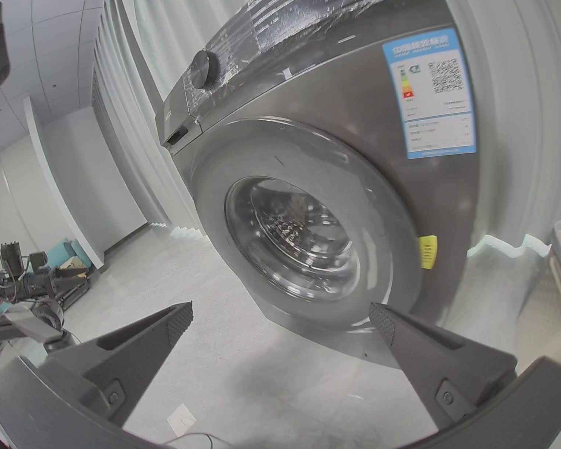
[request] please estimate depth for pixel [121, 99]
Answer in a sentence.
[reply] The camera sees pixel [121, 99] at a depth of 123.7 cm.
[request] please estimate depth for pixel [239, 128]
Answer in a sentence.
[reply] The camera sees pixel [239, 128] at a depth of 25.1 cm.
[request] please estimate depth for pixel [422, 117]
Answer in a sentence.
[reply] The camera sees pixel [422, 117] at a depth of 13.0 cm.
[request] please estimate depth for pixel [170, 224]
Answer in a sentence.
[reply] The camera sees pixel [170, 224] at a depth of 229.6 cm.
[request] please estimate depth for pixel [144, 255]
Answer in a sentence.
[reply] The camera sees pixel [144, 255] at a depth of 211.3 cm.
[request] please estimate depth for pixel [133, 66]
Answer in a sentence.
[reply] The camera sees pixel [133, 66] at a depth of 89.4 cm.
